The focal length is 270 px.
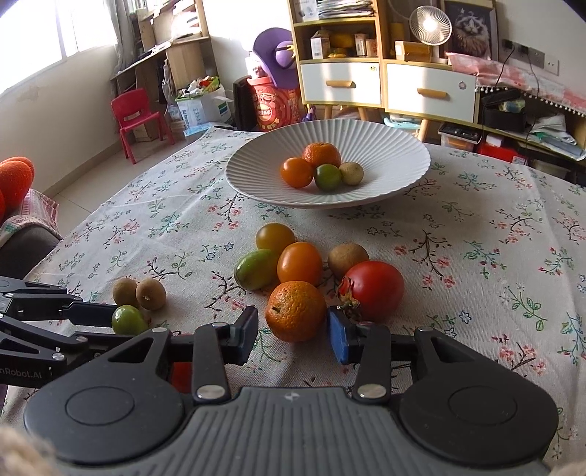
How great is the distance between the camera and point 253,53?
110.5 cm

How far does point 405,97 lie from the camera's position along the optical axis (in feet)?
2.90

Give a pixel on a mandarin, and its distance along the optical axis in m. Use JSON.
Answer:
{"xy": [296, 310], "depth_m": 0.144}

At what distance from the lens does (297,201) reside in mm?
219

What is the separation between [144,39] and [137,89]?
0.66 m

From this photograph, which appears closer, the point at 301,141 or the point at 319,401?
the point at 319,401

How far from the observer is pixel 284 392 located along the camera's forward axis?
0.06 metres

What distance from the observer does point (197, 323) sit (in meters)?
0.18

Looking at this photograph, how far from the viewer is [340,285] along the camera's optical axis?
0.16 m

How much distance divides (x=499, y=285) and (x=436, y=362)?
0.479ft

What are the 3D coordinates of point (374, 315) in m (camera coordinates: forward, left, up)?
(0.144, -0.046, -0.037)

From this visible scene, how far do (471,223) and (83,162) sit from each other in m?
2.58

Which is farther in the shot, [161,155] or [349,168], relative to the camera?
[161,155]

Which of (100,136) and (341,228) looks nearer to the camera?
(341,228)

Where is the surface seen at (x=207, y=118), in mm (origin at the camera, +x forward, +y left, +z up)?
(1439, 498, 780)

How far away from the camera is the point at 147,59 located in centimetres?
136.7

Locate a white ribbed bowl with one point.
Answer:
(396,183)

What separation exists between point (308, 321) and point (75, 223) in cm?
147.1

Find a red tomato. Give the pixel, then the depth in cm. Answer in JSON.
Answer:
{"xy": [375, 289], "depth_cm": 14.4}

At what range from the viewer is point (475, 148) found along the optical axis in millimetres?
892
